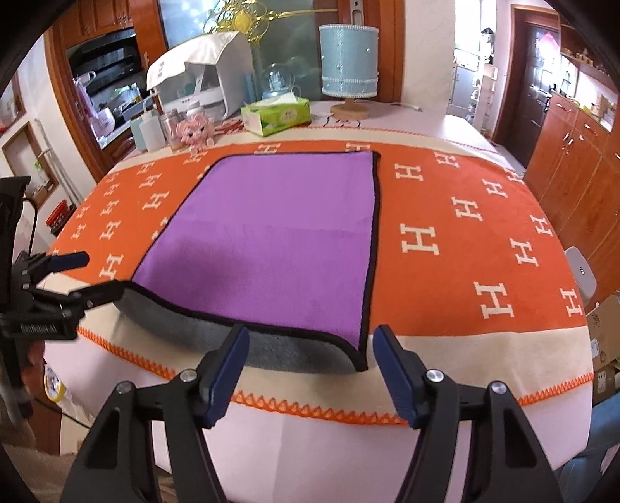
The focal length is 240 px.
What depth would a depth sensor at the camera report for the white appliance at pixel x=202, y=81 (inches)? Just the number.
Answer:
18.4
Compute the depth of the point at x=465, y=192 in camera coordinates. (in inches) Just the number.
Answer:
12.0
Figure out whether the point at x=450, y=344 or the point at x=294, y=452 is nearer the camera.
Answer:
point at x=294, y=452
Which is further off, the point at x=407, y=94 or the point at x=141, y=366?
Answer:
point at x=407, y=94
In this picture, how far from the camera is the point at x=257, y=117 (inches)? Just the number.
Answer:
16.5
